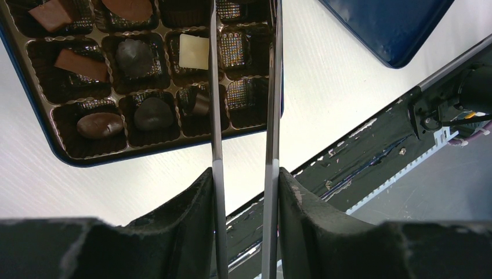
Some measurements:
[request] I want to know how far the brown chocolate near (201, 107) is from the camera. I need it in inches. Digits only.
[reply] 9.1
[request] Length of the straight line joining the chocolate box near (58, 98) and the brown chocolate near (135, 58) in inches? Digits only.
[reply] 2.5
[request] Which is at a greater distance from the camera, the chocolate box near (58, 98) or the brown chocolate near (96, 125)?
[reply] brown chocolate
